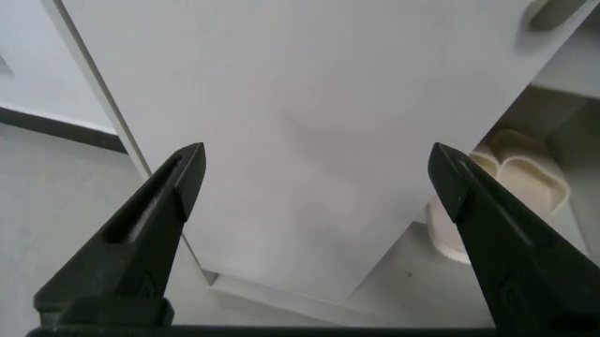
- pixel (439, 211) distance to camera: 375 millimeters.
